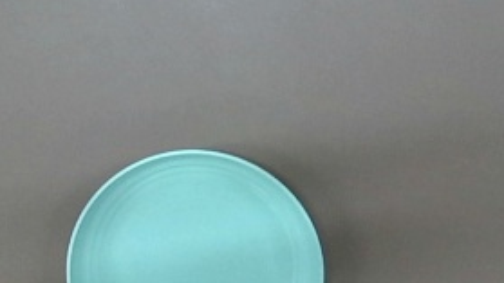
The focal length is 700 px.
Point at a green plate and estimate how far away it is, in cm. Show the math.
Position in the image: (194, 251)
Edge pixels: (67, 273), (322, 273)
Size in pixels = 322 − 67 = 255 px
True size ≈ 19.7 cm
Distance from the camera = focal length × true size ÷ size in pixels = 700 × 19.7 ÷ 255 = 54.1 cm
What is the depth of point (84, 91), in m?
0.542
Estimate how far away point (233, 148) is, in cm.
54.7
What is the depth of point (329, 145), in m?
0.544
